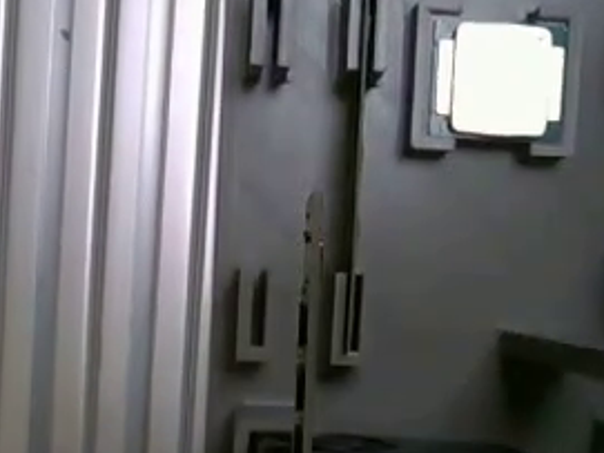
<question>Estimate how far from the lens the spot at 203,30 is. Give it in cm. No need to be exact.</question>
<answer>Estimated at 37 centimetres.</answer>
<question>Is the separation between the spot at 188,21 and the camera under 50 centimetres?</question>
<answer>yes</answer>
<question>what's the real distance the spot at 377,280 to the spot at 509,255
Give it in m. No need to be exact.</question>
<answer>Roughly 0.05 metres.</answer>
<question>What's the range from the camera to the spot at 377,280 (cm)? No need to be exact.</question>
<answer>Estimated at 36 centimetres.</answer>
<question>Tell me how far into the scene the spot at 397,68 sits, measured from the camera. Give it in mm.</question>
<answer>The spot at 397,68 sits about 364 millimetres away.</answer>
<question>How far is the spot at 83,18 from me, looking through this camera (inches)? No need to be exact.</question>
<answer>It's about 14 inches away.</answer>
